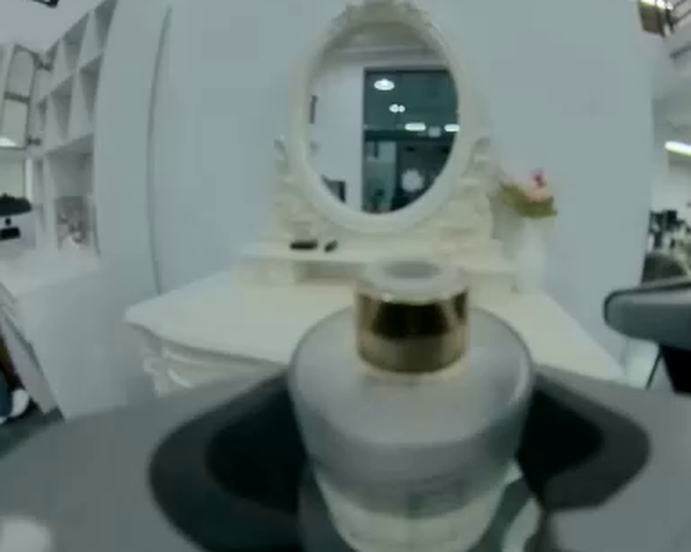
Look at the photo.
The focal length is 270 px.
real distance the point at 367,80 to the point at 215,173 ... 0.617 meters
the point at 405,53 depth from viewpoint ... 0.598 meters
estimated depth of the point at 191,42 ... 0.810 meters
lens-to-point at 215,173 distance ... 0.912 meters
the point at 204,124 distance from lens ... 0.878 meters
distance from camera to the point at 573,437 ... 0.061 meters
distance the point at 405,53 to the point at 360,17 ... 0.172 meters
